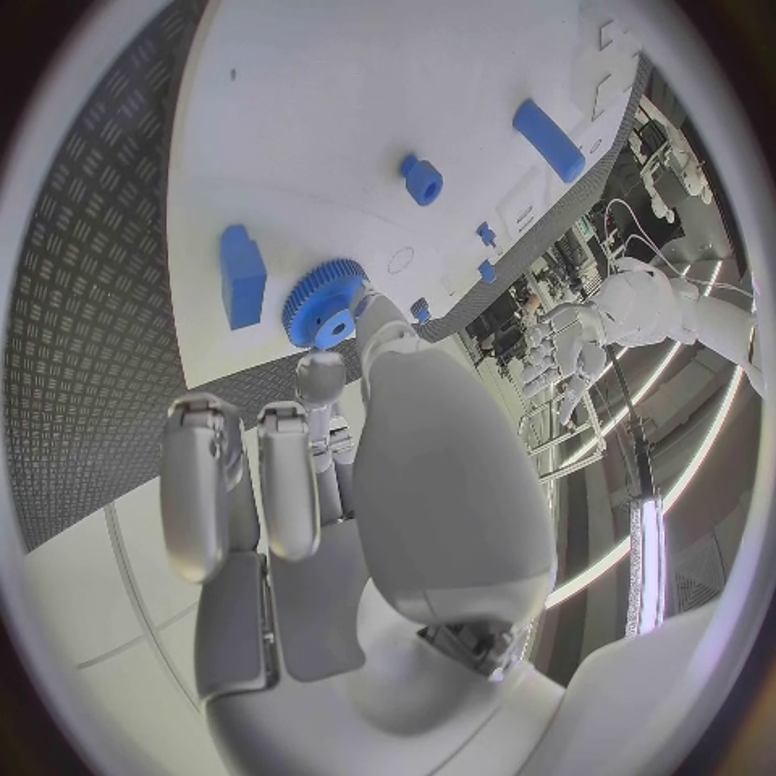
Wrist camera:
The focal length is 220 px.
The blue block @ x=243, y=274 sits 2.1 inches from the camera.
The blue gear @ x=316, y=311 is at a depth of 4.4 inches.
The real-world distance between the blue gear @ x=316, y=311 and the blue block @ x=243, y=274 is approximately 2.3 inches.
